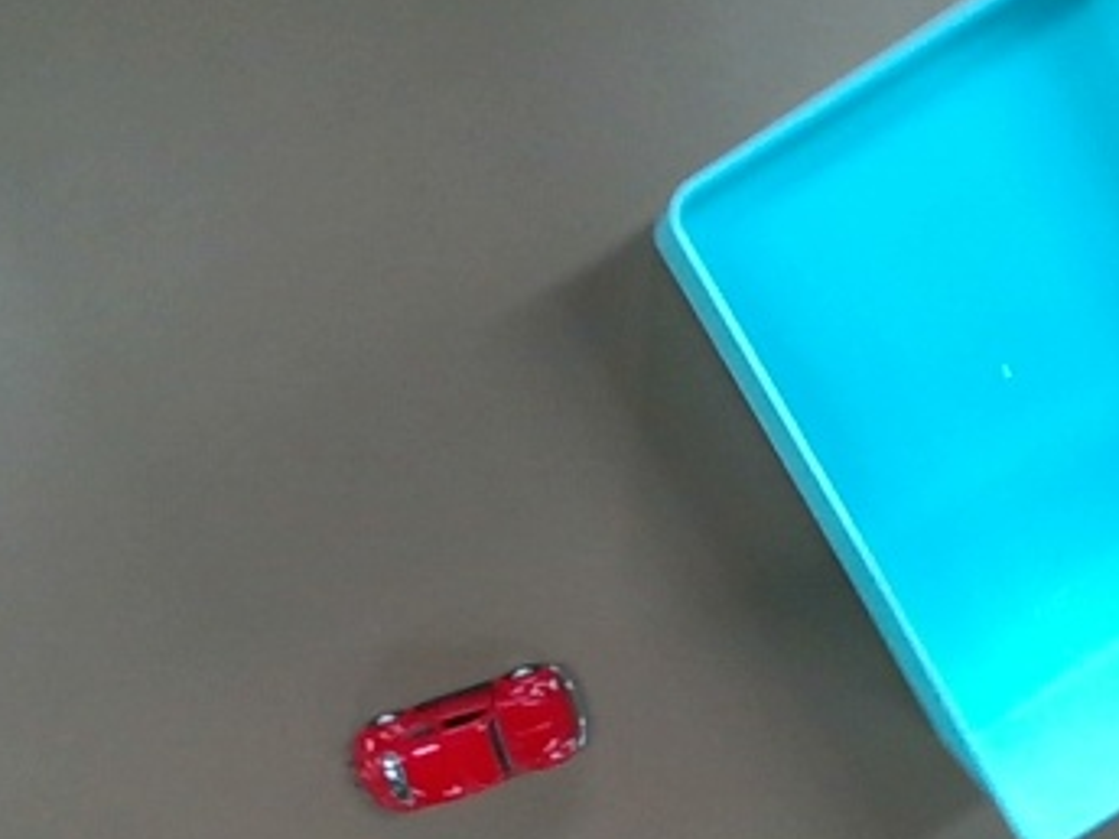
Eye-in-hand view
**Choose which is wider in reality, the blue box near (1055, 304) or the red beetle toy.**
The blue box.

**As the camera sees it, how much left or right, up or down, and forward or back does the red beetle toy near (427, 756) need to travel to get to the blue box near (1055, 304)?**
Right by 10 in / up by 7 in / forward by 2 in.

